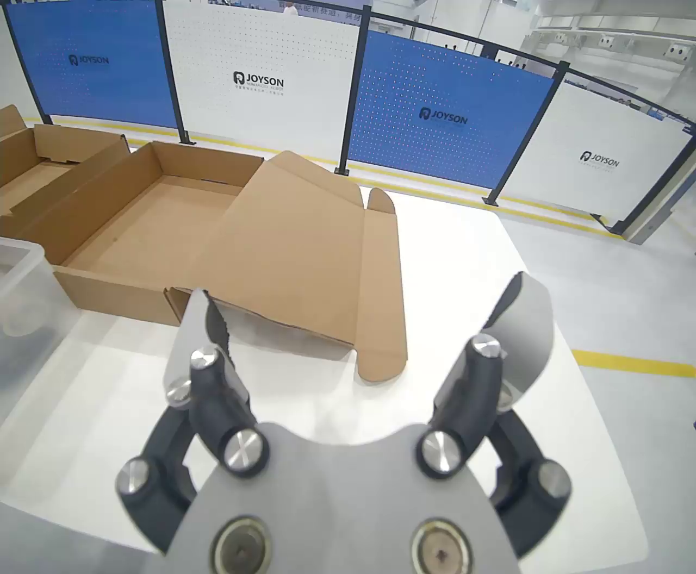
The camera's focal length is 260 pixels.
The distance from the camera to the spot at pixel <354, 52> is 184 cm.
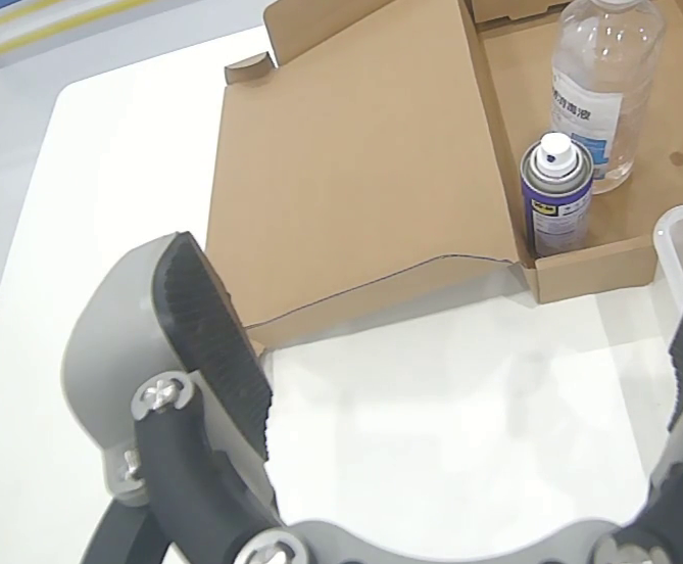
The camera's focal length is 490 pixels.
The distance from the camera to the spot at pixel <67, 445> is 44 cm.
